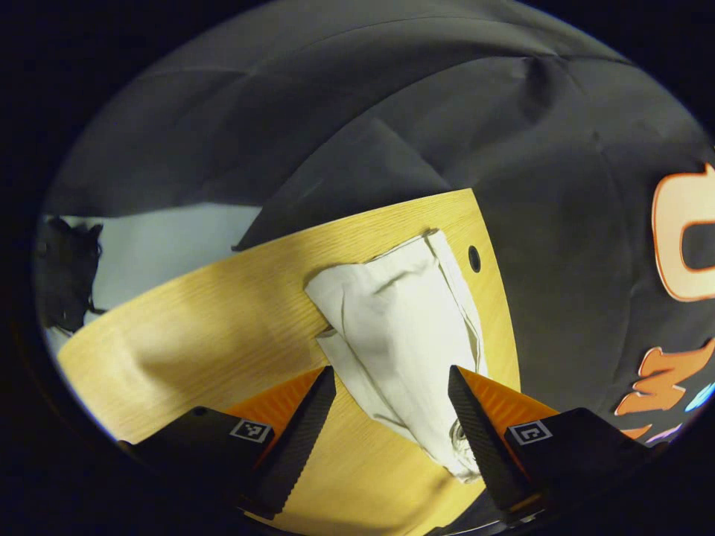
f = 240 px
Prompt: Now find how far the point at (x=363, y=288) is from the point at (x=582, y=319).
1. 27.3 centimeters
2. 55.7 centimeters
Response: 2. 55.7 centimeters

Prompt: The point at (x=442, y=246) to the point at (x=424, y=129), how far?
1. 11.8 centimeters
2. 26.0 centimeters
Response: 2. 26.0 centimeters

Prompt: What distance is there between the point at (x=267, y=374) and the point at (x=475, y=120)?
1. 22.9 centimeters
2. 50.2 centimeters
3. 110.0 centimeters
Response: 2. 50.2 centimeters

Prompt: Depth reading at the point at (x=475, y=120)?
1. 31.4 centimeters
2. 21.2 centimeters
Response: 1. 31.4 centimeters

